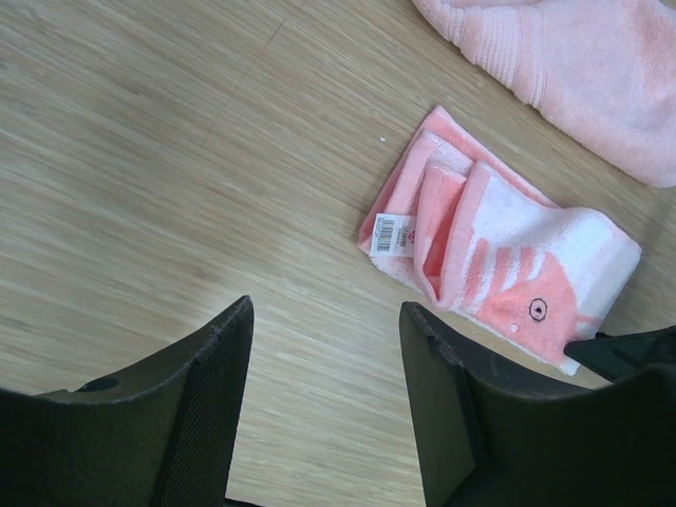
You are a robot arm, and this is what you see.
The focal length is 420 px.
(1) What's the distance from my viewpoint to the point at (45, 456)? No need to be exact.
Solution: 0.05 m.
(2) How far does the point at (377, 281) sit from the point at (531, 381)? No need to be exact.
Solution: 0.25 m.
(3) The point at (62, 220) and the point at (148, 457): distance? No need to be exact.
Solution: 0.25 m.
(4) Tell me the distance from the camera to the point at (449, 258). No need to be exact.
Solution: 0.31 m.
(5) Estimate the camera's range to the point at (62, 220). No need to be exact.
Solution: 0.26 m.
